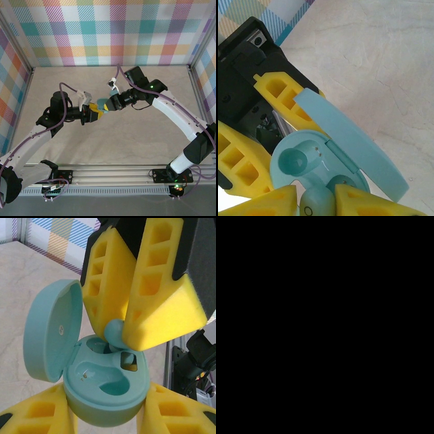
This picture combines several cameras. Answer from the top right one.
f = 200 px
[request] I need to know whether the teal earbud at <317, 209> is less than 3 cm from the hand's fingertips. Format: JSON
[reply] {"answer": true}
